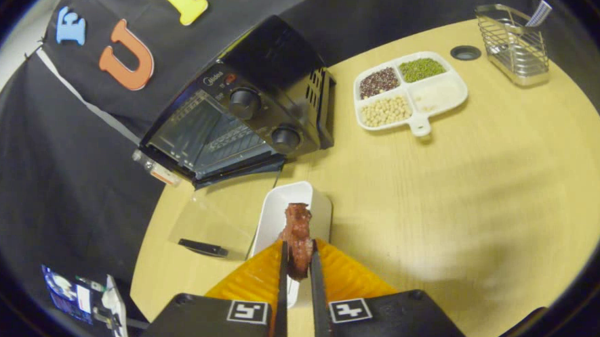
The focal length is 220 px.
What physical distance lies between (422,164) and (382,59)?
29.3 cm

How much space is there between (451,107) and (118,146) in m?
1.269

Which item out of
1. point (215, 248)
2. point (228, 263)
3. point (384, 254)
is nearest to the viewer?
point (384, 254)

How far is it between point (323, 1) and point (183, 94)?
0.423 meters

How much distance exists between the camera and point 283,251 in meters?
0.126

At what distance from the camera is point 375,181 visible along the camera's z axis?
0.236m

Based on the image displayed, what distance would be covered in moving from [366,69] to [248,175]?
33.2cm

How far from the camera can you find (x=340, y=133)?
31.6cm

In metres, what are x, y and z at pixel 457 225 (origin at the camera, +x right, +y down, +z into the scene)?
(0.142, 0.062, 0.151)

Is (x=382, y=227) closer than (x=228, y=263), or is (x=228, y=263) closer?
(x=382, y=227)

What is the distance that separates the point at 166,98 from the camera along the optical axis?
0.657 metres

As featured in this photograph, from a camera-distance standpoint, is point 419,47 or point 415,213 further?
point 419,47

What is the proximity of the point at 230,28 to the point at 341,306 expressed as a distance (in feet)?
2.133

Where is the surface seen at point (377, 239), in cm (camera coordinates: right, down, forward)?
(7.6, 8.1, 19.4)

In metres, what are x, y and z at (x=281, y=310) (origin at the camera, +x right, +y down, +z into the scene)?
(-0.007, 0.067, 0.070)

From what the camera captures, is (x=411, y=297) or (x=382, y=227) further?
(x=382, y=227)

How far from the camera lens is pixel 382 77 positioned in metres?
0.315

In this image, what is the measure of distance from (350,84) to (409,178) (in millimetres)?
255

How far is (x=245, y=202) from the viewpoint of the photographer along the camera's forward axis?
1.190ft

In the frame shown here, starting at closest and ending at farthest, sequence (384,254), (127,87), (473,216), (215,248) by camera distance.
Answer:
1. (473,216)
2. (384,254)
3. (215,248)
4. (127,87)

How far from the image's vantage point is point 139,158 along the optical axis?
0.554 m

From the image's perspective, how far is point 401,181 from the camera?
21.4 cm

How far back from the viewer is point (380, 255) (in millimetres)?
183
